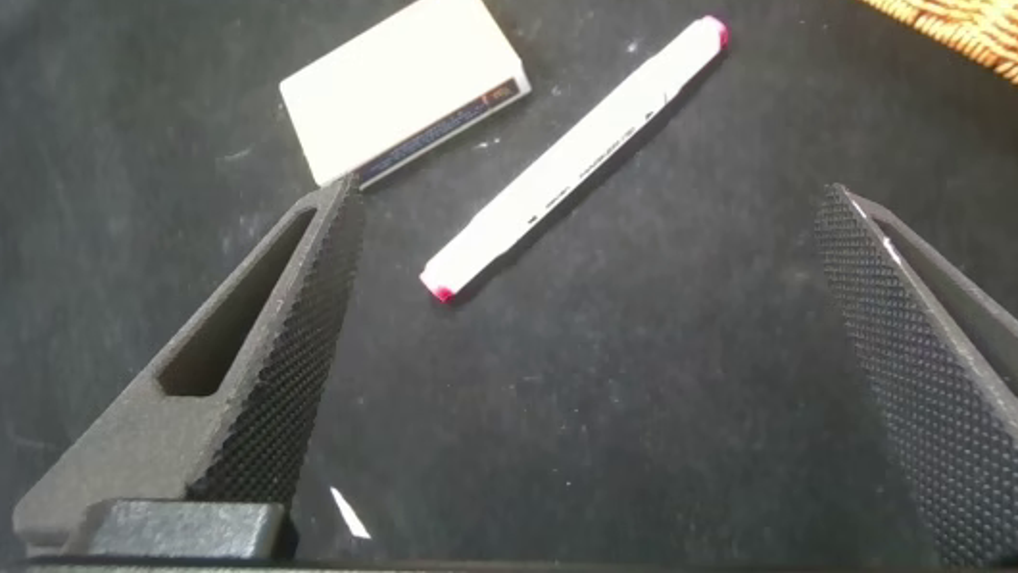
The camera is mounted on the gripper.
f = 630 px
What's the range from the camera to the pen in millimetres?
232
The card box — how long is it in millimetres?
94
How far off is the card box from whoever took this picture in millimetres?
259
